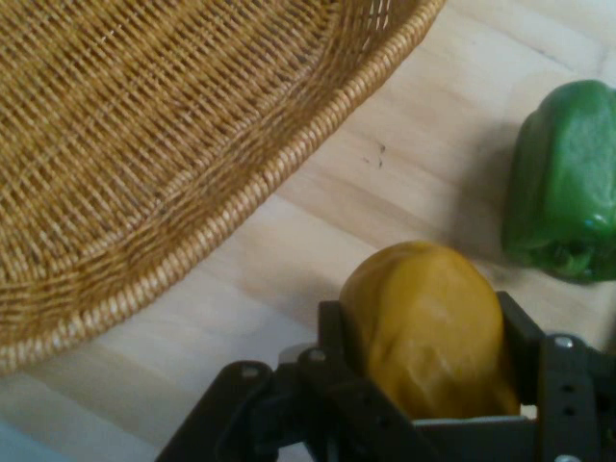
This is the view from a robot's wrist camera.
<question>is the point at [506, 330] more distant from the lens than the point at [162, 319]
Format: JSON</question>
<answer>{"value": false}</answer>
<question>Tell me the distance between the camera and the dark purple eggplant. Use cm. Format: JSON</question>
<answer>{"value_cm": null}</answer>
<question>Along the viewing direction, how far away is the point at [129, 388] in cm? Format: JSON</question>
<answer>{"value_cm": 24.3}</answer>
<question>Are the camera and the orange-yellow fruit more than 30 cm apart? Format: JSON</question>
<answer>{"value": false}</answer>
